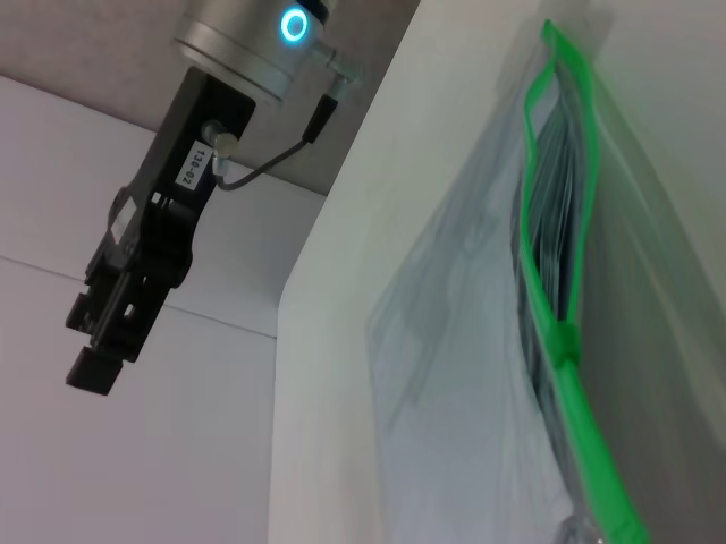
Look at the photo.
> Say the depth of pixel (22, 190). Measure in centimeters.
93.3
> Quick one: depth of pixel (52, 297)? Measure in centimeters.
83.2
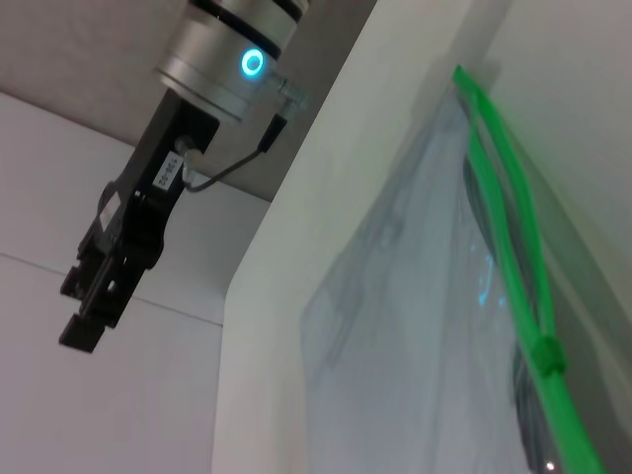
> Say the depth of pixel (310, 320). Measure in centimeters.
59.2
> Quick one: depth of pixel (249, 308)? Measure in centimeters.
83.7
